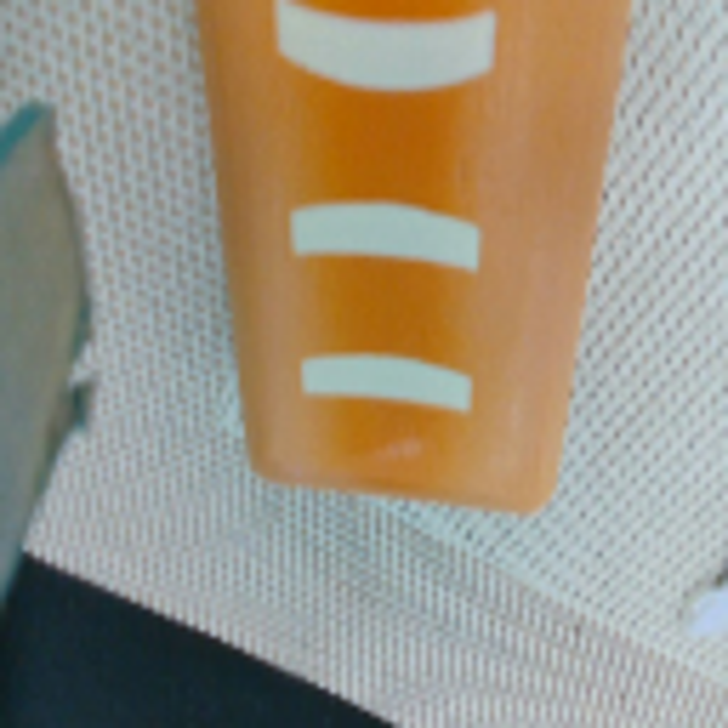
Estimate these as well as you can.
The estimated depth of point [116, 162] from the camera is 0.120 meters.
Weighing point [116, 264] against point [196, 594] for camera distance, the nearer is point [116, 264].
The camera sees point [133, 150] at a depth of 0.120 meters.
